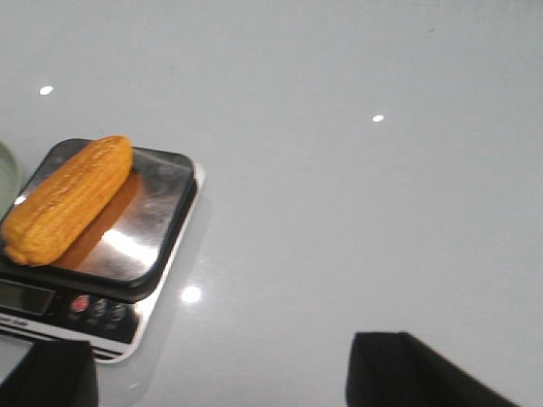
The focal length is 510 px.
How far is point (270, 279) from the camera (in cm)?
40.1
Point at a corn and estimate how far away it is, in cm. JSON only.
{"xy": [40, 229], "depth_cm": 35.2}
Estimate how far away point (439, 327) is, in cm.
36.5
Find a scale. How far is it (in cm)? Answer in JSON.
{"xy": [97, 294], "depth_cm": 37.5}
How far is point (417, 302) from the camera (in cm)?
37.9
